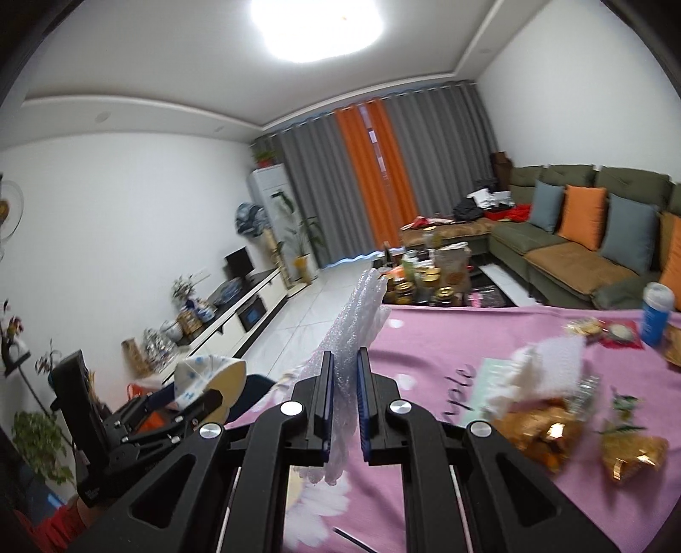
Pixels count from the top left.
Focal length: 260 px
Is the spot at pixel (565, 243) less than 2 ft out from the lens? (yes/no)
no
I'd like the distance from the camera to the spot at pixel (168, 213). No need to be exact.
Measured from the camera, the spot at pixel (168, 213) is 6 ft away.
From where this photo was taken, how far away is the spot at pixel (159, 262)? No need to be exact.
In camera coordinates, the spot at pixel (159, 262) has a depth of 6 ft.
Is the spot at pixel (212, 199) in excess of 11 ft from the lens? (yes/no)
no
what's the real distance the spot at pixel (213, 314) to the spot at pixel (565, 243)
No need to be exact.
The distance separating the spot at pixel (213, 314) and the spot at pixel (565, 243) is roughly 9 ft.
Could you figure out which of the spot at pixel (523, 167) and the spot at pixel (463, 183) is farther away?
Comparing how far the spot at pixel (523, 167) and the spot at pixel (463, 183) are from the camera, the farther is the spot at pixel (463, 183).
